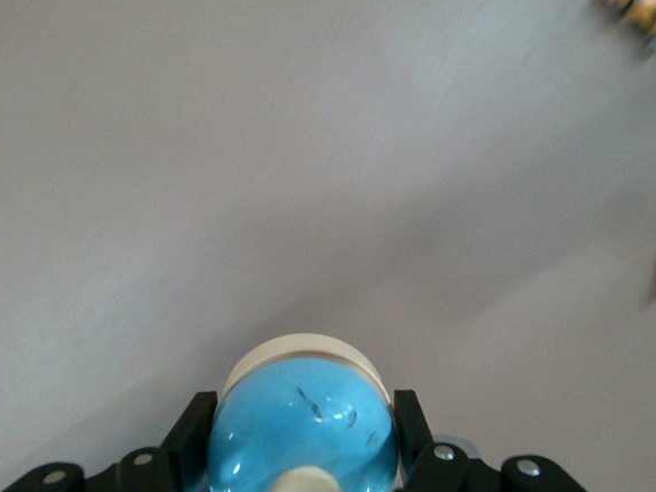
the spot at (650, 209) camera distance (centimeters)	23.8
depth to the spot at (570, 65) (centimeters)	22.9
farthest of the spot at (170, 349) and the spot at (571, 184)	spot at (170, 349)
larger camera distance the spot at (509, 469) or the spot at (359, 206)	spot at (359, 206)
the spot at (571, 189) distance from viewpoint (centimeters)	24.0
line length the spot at (570, 65) to the spot at (359, 206) (centimeters)	13.4
